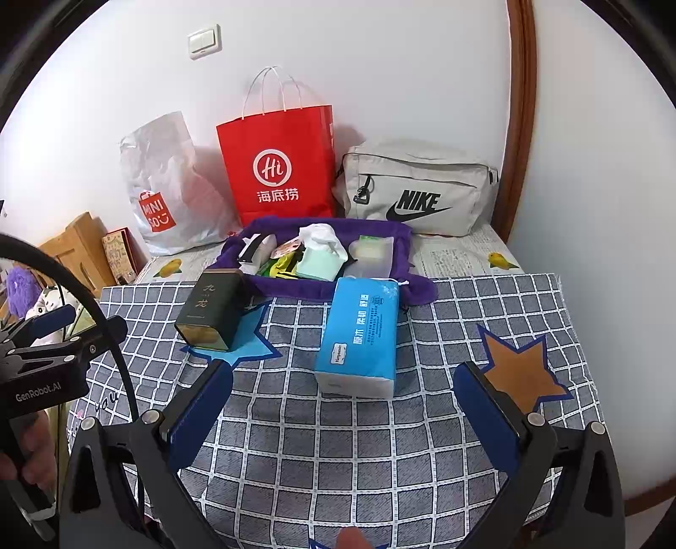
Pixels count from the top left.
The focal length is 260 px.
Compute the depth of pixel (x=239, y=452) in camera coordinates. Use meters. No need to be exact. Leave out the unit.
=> 0.24
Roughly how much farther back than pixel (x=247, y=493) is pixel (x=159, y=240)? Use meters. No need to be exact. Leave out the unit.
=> 0.30
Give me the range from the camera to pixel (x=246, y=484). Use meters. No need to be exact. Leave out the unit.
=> 0.22
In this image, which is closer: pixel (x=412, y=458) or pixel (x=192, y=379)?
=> pixel (x=412, y=458)
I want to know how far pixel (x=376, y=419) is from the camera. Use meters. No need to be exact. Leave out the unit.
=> 0.27
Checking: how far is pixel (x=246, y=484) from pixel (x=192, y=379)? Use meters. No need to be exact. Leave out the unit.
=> 0.17
